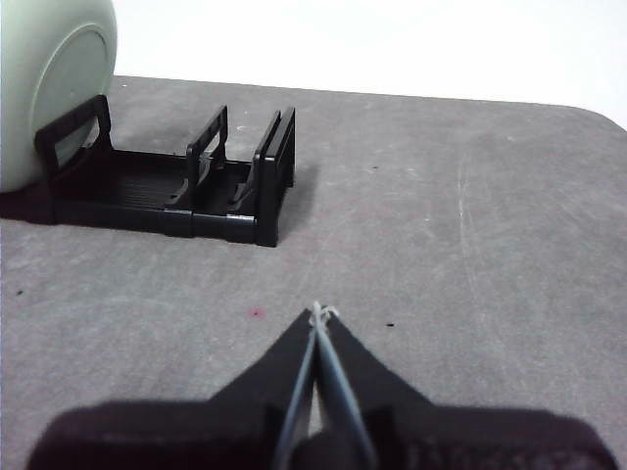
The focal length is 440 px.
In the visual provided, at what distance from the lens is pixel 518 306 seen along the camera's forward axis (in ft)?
1.03

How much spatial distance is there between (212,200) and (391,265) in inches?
6.70

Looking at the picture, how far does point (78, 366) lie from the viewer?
0.25m

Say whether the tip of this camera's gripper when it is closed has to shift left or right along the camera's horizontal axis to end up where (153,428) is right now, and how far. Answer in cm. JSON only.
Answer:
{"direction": "left", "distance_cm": 2.0}

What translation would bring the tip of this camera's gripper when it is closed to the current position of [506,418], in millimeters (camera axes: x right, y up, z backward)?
(24, 2, 77)

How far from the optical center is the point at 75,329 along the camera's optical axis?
272 mm

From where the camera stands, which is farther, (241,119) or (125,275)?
(241,119)

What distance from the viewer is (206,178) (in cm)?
40.0

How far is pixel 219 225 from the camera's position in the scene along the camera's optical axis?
356 millimetres

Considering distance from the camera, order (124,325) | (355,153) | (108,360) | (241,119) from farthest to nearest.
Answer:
(241,119)
(355,153)
(124,325)
(108,360)

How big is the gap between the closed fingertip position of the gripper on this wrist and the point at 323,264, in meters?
0.21

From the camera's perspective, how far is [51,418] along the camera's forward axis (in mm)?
223

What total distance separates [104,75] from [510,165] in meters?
0.44

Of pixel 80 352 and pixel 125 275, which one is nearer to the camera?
pixel 80 352

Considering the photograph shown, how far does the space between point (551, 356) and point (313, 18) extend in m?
0.59

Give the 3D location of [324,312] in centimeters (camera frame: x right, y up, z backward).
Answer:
(0.1, -2.3, -12.6)

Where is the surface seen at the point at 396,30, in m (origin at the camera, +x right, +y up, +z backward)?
(0.116, 0.313, -0.685)

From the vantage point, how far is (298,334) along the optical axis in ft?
0.36

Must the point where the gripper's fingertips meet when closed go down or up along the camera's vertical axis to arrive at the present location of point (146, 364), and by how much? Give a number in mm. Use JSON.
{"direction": "down", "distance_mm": 49}

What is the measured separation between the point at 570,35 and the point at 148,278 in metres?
0.70

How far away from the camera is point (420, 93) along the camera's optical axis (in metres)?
0.73

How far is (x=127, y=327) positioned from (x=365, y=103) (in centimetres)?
52.3

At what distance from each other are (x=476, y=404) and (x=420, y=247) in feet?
0.49

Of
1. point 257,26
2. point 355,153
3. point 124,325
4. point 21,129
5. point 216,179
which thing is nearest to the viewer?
point 124,325

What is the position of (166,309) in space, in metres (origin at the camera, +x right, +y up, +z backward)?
(-0.102, -0.050, -0.291)

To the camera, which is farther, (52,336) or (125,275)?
(125,275)

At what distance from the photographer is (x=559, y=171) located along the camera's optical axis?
0.51m
